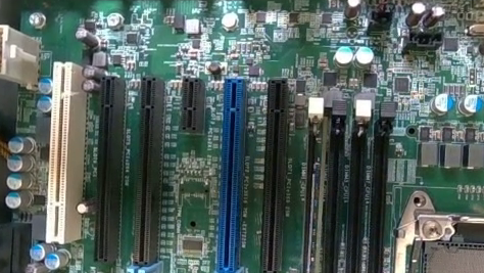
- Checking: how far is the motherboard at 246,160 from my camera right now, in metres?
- 0.197 metres
